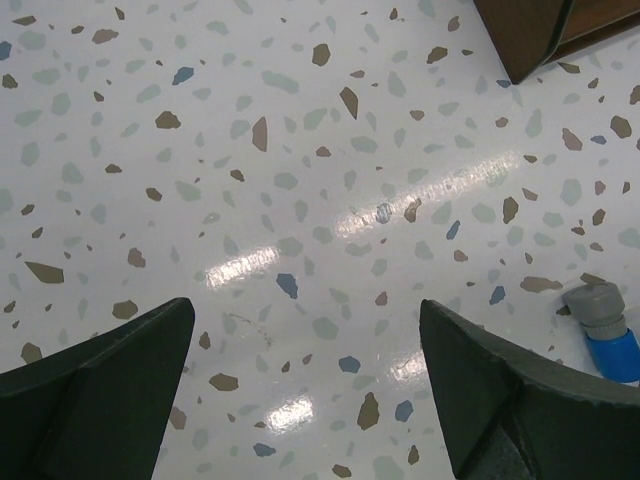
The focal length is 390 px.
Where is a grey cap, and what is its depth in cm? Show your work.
Pixel: (596, 304)
Opposite edges: (588, 285), (606, 339)
Span in the image = √((606 - 588)² + (339 - 285)²) = 57 px
True span ≈ 3.8 cm
Distance from the camera = focal length × true span / span in the image = 390 × 3.8 / 57 = 26.0 cm
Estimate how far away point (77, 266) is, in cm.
29.2
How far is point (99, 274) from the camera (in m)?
0.29
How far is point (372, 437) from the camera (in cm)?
28.0
